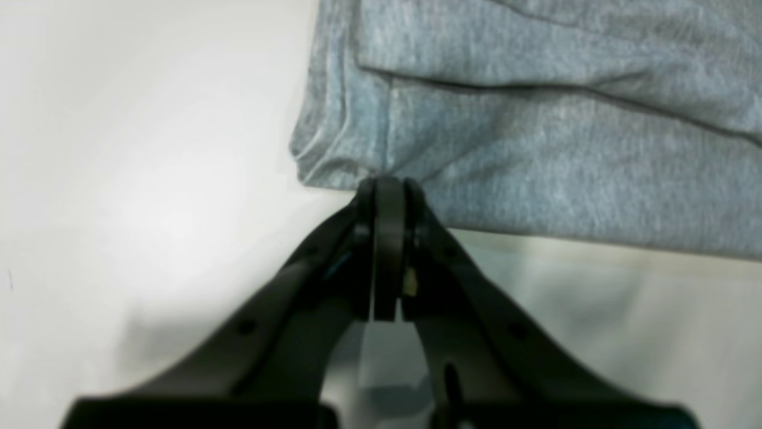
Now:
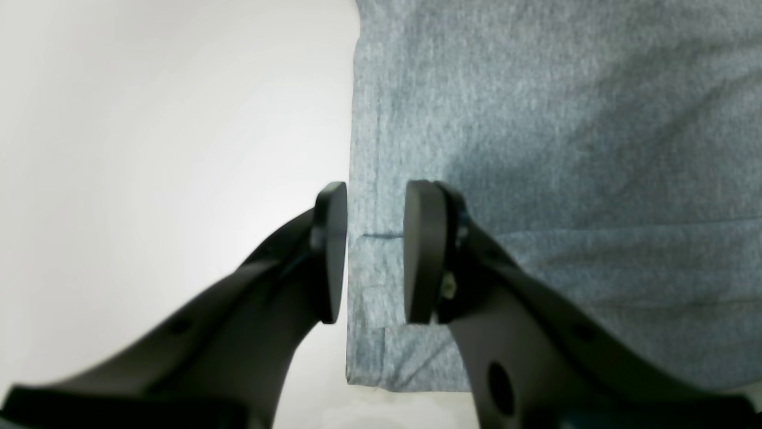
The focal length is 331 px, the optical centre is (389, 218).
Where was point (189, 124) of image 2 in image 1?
out of view
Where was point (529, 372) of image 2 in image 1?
on the gripper
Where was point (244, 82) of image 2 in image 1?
out of view
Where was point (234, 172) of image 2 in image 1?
[82, 31]
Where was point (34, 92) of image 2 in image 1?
out of view
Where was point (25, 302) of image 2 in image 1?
out of view
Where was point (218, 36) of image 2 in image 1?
out of view
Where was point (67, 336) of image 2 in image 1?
out of view
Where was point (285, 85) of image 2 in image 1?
out of view
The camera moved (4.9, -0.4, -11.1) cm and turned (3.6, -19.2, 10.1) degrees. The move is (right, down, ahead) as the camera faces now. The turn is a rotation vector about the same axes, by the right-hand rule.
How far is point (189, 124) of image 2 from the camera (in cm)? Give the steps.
Same point in image 1: out of view, so can't triangulate
Depth ≈ 24.8 cm
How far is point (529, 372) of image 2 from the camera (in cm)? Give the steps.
Same point in image 1: it moves with the camera, so can't triangulate
Depth ≈ 6.6 cm
